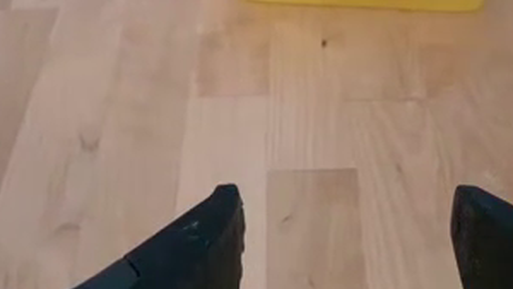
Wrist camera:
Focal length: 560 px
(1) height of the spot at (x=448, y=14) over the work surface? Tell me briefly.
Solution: Measured up from the work surface, the spot at (x=448, y=14) is at 0.0in.
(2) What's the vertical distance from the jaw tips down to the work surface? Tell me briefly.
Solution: To bring its tips level with the work surface, the hand must descend 6.0in.
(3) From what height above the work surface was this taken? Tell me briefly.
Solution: The camera is 10.0in above the work surface.
